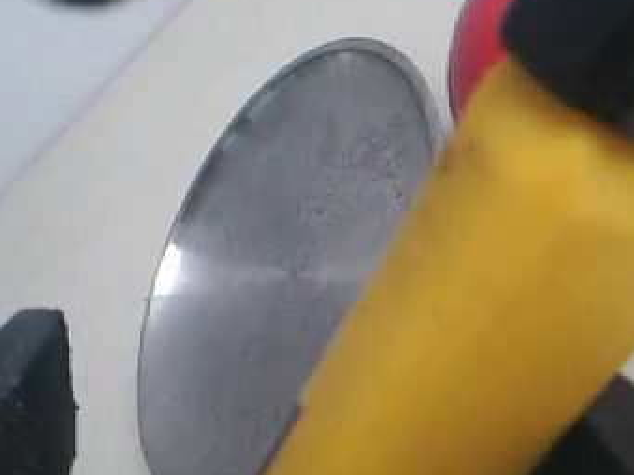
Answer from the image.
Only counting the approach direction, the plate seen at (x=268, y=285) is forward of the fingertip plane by 24.3 cm.
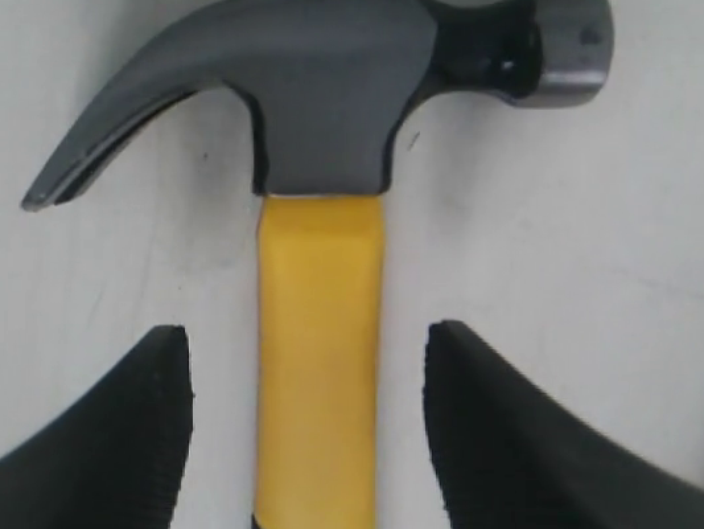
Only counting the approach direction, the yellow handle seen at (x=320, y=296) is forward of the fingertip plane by 0.7 cm.
